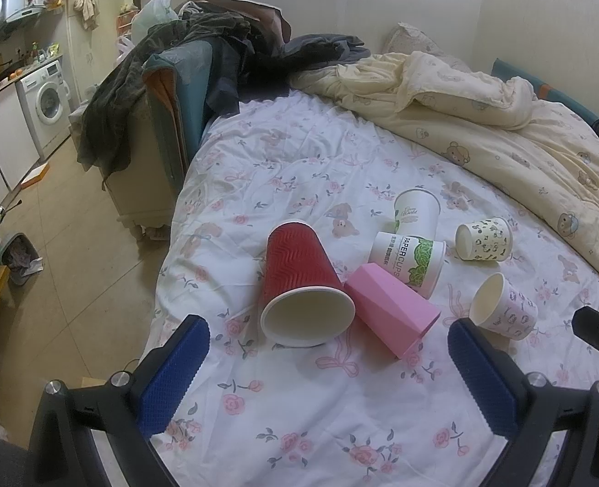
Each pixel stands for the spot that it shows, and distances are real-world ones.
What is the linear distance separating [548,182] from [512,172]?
92mm

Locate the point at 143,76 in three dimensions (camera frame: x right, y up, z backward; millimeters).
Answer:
(-278, 281, -369)

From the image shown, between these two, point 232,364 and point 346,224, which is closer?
point 232,364

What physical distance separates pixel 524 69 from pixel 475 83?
43.20 inches

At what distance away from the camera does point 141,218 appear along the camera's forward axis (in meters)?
0.924

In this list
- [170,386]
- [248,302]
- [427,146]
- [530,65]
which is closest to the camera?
[170,386]

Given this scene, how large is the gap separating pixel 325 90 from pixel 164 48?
0.510 m

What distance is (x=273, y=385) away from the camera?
0.242 meters

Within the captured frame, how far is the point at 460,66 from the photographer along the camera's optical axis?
3.934 ft

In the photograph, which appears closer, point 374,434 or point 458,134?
point 374,434

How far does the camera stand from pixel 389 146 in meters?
0.579

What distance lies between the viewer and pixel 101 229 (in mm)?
1058

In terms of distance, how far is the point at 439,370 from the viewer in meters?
0.255

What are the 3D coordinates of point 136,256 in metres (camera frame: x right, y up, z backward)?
(-0.630, -0.053, -0.957)

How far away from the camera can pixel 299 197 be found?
0.439m

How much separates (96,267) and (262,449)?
1.080 metres

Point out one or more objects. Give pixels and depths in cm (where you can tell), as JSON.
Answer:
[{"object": "taller white cup", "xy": [415, 212], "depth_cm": 34.3}, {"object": "floral bed sheet", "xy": [326, 411], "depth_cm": 22.5}, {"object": "chair", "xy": [179, 81], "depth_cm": 40.8}, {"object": "green-print paper cup", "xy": [411, 258], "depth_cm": 29.1}, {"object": "washing machine", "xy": [46, 99]}, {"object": "pink faceted cup", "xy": [390, 308], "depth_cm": 25.2}]

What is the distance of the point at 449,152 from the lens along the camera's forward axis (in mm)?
527
